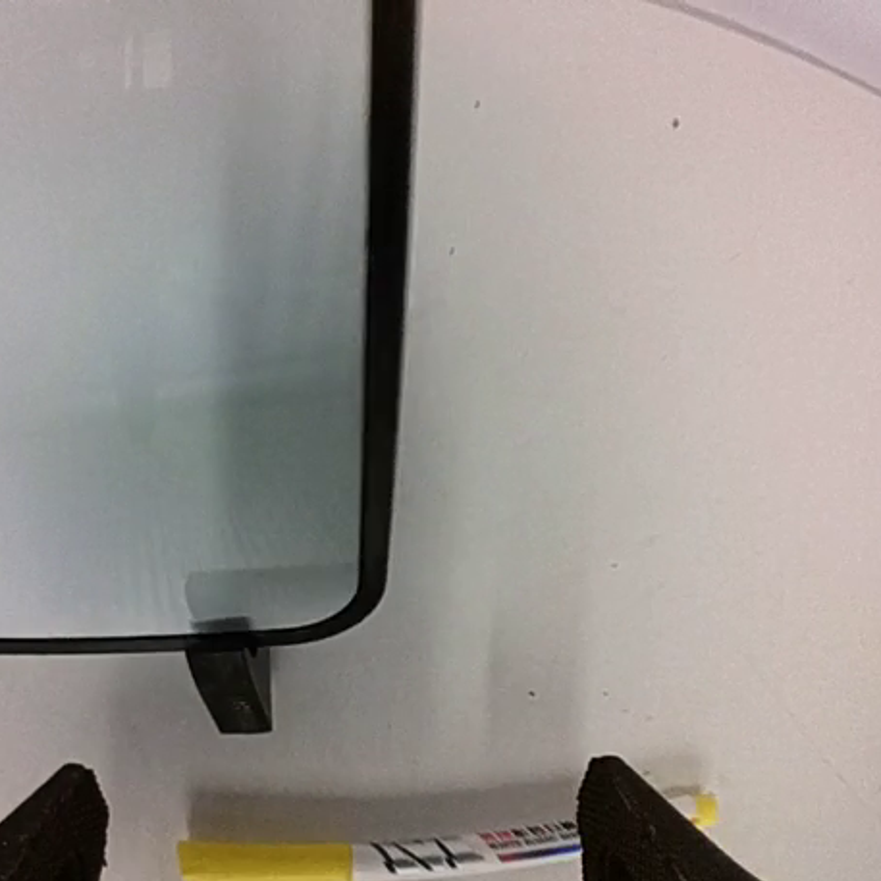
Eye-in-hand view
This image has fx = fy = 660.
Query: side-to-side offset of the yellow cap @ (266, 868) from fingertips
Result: left by 2.0 cm
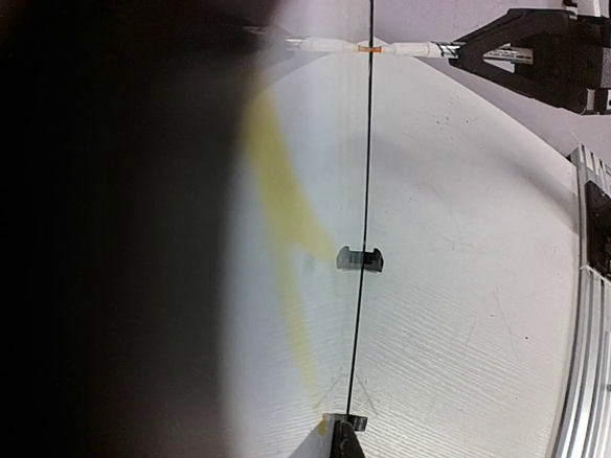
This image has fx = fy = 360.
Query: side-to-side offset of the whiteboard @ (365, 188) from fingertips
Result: right by 4.3 cm
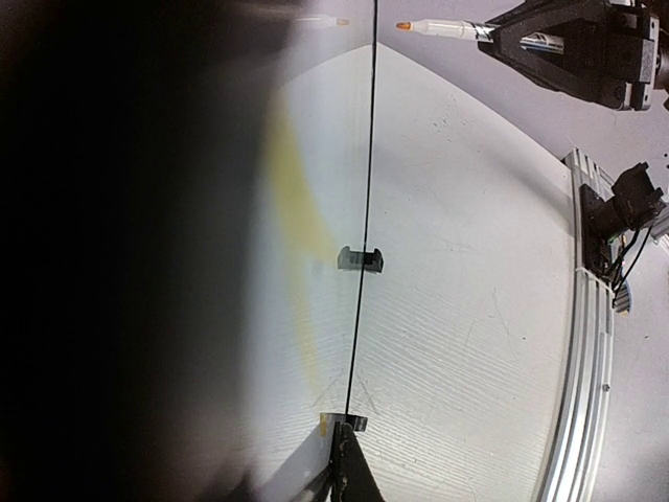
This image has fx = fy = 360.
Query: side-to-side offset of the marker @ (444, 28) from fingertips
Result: right by 5.6 cm
